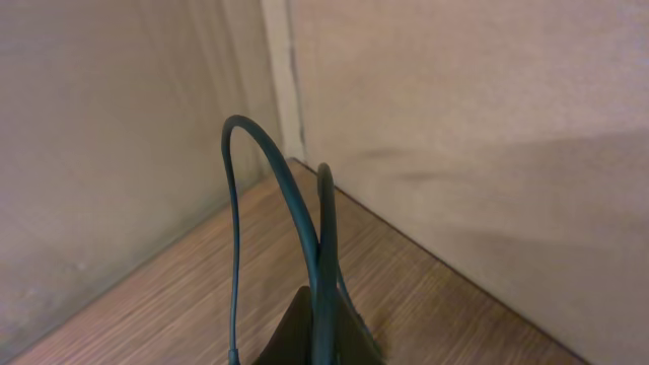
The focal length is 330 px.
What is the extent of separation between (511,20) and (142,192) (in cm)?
27.7

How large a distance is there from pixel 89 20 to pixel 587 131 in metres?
0.266

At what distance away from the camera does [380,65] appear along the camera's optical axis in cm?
21.4

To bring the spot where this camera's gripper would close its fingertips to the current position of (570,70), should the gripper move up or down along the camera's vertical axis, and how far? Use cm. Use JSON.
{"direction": "up", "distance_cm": 8.3}

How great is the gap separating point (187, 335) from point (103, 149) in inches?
5.98

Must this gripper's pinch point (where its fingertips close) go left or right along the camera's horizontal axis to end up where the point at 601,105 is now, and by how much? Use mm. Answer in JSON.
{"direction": "right", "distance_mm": 120}

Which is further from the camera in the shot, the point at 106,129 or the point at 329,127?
the point at 329,127

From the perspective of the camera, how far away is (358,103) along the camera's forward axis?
25.1 centimetres

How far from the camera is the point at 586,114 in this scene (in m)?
0.144

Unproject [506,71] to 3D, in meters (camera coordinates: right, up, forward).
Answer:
(0.090, 0.054, 0.159)

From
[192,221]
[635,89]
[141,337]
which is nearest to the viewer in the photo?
[635,89]

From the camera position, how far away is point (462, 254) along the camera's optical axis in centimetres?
26.2

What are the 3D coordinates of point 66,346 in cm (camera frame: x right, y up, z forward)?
(-19.7, -12.7, 25.2)

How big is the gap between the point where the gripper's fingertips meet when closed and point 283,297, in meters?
0.188

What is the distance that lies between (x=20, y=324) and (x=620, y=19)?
0.406m

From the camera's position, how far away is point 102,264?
27.9cm

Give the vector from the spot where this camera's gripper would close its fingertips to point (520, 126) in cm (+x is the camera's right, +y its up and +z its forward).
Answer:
(10.4, 6.4, 7.5)

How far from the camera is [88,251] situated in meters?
0.264

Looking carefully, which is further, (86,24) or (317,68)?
(317,68)

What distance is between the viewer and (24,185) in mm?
207

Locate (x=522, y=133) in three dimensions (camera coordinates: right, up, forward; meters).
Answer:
(0.105, 0.025, 0.171)

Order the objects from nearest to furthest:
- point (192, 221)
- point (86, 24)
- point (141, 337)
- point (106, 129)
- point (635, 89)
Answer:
1. point (635, 89)
2. point (86, 24)
3. point (106, 129)
4. point (141, 337)
5. point (192, 221)

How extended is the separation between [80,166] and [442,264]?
288mm

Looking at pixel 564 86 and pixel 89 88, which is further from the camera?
pixel 89 88

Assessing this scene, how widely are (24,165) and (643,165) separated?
32.7cm

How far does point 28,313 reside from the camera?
0.835ft

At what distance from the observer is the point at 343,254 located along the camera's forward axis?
29.2cm
